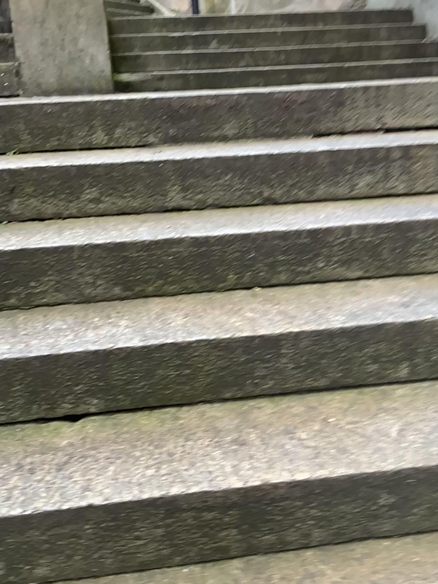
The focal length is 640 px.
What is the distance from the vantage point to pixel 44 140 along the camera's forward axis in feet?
7.11

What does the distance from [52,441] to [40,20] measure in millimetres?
2760

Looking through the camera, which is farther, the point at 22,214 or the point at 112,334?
the point at 22,214

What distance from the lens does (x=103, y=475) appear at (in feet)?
4.13

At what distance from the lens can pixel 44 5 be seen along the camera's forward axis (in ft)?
11.1

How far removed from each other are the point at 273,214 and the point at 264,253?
0.14m

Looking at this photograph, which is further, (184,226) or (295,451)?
(184,226)

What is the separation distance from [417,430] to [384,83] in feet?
4.68

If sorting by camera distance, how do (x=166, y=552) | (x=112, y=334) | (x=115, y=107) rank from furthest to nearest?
(x=115, y=107) > (x=112, y=334) > (x=166, y=552)

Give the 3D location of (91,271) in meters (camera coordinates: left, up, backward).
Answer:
(0.34, 0.05, -1.71)

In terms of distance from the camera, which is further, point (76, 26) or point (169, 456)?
point (76, 26)

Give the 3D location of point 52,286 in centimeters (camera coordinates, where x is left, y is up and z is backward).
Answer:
(44, 1, -171)

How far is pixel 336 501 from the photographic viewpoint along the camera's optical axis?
4.11 ft

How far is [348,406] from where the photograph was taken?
1.45m

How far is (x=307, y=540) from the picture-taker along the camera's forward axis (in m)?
1.27

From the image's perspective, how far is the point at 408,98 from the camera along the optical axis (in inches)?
89.2

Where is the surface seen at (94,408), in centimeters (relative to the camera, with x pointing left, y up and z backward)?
(28, -27, -149)

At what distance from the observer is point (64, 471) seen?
1.28m

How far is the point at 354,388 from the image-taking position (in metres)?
1.53

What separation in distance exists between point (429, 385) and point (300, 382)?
1.01ft

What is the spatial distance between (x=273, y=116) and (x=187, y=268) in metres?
0.81

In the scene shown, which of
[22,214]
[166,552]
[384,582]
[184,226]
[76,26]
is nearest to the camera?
[384,582]

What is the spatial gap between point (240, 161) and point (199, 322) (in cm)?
66
